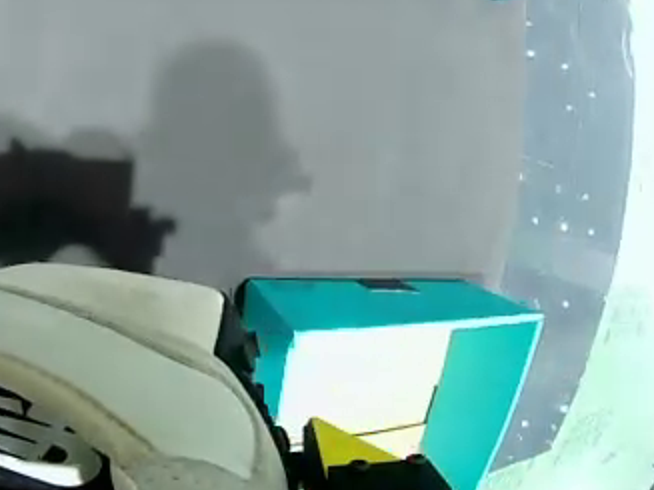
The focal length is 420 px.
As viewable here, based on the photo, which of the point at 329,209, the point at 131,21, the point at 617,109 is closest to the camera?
the point at 131,21

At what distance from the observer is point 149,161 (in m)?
0.363

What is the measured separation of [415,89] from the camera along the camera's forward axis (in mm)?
461

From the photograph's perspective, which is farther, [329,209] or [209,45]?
[329,209]

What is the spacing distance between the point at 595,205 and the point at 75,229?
798 mm

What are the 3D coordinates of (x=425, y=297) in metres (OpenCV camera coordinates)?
(0.103, 0.053, 0.436)

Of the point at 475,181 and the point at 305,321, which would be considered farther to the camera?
the point at 475,181

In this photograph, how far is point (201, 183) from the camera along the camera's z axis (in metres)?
0.388

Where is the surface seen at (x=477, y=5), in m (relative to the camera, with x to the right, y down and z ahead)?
(0.207, -0.317, 0.475)

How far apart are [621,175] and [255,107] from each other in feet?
2.379

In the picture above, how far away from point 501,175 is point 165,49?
44.0 centimetres

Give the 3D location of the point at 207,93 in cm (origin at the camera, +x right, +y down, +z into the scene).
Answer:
(-11.0, -14.5, 37.2)

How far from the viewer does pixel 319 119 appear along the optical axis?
0.423 m

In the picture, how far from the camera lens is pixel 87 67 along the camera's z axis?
0.319 meters

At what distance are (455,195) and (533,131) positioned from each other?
183mm

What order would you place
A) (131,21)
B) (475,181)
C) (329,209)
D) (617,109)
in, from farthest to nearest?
(617,109), (475,181), (329,209), (131,21)

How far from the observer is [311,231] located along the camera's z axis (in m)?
0.444

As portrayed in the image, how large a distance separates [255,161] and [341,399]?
0.303m

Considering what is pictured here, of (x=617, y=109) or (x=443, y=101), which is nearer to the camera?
(x=443, y=101)

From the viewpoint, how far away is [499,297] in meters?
0.473

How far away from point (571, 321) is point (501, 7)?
0.567 meters

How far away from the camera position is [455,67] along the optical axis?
0.478 m

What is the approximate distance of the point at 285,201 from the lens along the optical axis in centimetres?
42.6
